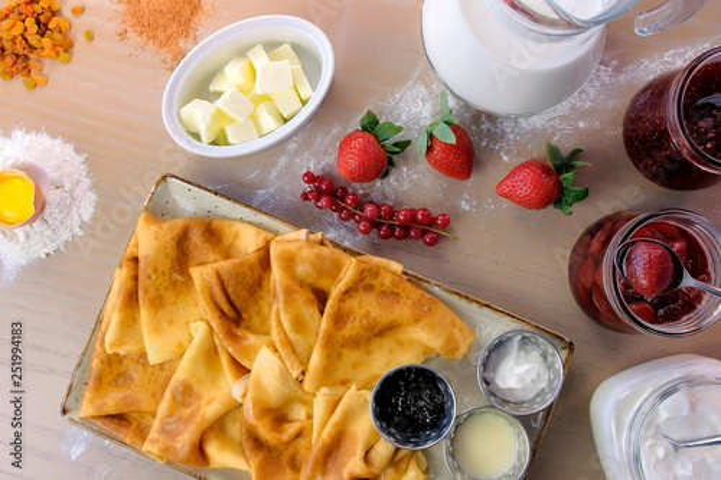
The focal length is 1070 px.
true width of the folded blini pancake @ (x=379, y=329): 89 millimetres.
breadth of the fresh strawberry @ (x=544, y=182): 38 millimetres.
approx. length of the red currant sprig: 104 millimetres.
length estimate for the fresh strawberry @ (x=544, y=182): 58 millimetres.
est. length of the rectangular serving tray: 304 millimetres.
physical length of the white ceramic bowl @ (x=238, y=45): 120 millimetres.
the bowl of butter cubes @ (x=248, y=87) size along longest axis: 122 millimetres.
